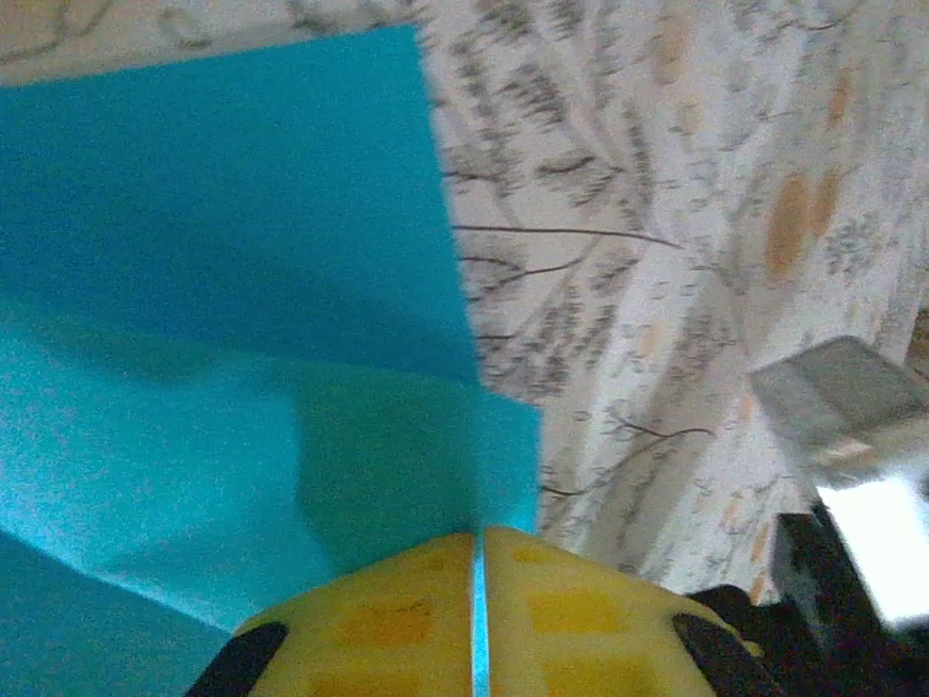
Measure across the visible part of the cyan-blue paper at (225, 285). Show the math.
True span ≈ 6.2 cm
Edge pixels: (191, 63), (275, 601)
Span in pixels = sqrt((275 - 191)^2 + (601 - 63)^2) = 545 px
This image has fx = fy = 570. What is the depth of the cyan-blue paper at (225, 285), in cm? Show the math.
Depth = focal length * true span / span in pixels = 570 * 6.2 / 545 = 6.5 cm
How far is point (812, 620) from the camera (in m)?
0.14
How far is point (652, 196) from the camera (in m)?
0.13
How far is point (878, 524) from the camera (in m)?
0.09
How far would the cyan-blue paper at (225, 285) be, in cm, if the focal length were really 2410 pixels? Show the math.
Depth = focal length * true span / span in pixels = 2410 * 6.2 / 545 = 27.4 cm
